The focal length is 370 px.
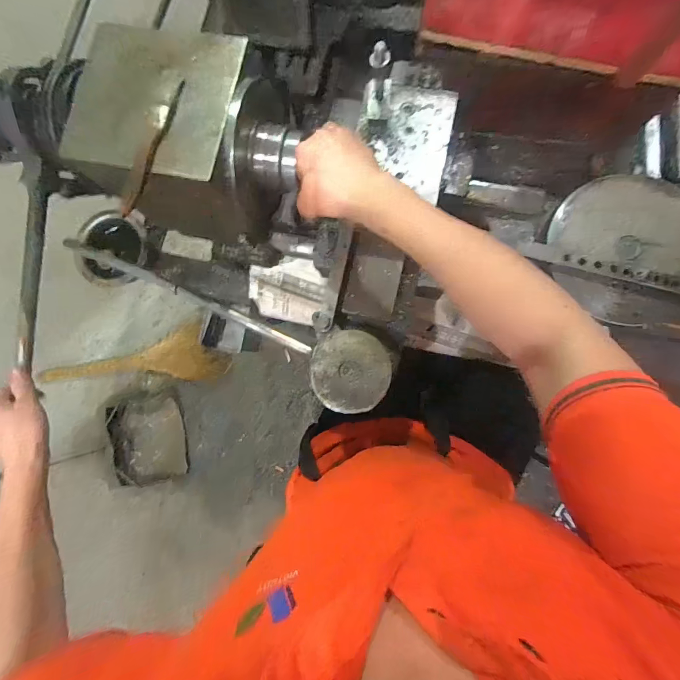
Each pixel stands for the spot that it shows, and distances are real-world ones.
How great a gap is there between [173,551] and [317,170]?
5.007 ft

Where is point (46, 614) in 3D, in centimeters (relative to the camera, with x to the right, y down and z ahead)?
(-27.5, 25.7, 34.4)

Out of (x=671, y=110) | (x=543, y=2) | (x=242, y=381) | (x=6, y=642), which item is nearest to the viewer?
(x=6, y=642)

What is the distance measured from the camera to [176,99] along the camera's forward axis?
14.62 inches

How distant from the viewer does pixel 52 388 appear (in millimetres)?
1392

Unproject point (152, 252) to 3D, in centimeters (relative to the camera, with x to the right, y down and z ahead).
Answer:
(-35.2, -16.5, 68.9)

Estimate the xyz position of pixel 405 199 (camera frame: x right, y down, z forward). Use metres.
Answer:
(0.059, -0.126, 0.329)

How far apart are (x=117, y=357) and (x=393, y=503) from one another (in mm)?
1477

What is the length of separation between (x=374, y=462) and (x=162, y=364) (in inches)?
49.30

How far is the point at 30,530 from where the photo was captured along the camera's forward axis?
38.1 cm

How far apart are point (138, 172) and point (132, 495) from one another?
137.3 centimetres

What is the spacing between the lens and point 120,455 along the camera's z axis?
4.558ft

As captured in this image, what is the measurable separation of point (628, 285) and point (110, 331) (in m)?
1.617

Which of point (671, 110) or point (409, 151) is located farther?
point (671, 110)

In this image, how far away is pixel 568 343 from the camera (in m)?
0.269

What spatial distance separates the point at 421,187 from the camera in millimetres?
443

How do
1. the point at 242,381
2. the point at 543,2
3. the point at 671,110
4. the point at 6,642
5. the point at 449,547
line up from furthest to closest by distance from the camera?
the point at 242,381 > the point at 671,110 > the point at 543,2 > the point at 6,642 > the point at 449,547

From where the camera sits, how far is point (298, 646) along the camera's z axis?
175 mm

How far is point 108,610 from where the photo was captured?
1.285 meters

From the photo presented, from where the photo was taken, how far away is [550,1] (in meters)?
0.404

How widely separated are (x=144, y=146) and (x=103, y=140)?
0.191ft

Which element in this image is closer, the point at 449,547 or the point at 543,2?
the point at 449,547

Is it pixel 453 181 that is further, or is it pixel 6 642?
pixel 453 181
